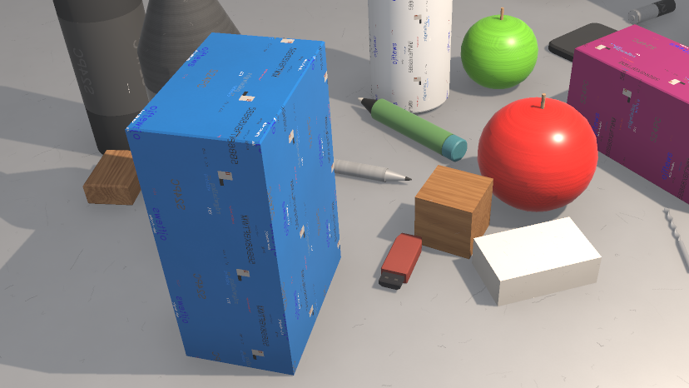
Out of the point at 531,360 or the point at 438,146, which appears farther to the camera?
the point at 438,146

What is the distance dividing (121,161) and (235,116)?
0.811ft

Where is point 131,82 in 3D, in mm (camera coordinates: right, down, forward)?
(-156, -82, 564)

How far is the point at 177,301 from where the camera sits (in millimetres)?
408

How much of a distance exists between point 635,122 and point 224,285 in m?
0.316

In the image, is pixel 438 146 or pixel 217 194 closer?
pixel 217 194

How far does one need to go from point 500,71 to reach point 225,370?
1.108ft

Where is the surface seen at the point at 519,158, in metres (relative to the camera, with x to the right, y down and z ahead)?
(0.110, -0.022, 0.479)

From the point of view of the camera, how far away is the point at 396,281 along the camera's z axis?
18.36 inches

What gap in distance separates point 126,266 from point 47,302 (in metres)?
0.053

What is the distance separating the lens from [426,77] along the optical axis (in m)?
0.606

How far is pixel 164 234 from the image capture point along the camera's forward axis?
378 millimetres

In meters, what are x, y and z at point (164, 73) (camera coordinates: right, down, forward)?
(-0.101, -0.067, 0.429)

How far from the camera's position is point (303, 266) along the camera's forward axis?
0.413m

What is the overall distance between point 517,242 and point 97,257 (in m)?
0.273

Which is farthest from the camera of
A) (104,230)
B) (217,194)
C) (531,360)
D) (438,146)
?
(438,146)

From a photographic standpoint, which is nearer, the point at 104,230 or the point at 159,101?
the point at 159,101

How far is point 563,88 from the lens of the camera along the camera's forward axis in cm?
65.0

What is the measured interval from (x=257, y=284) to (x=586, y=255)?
0.661 feet

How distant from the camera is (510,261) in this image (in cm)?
45.4

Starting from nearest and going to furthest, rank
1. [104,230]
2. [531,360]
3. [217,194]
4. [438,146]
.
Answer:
[217,194], [531,360], [104,230], [438,146]

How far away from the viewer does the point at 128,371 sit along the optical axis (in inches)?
16.94

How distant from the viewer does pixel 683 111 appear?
49.4cm
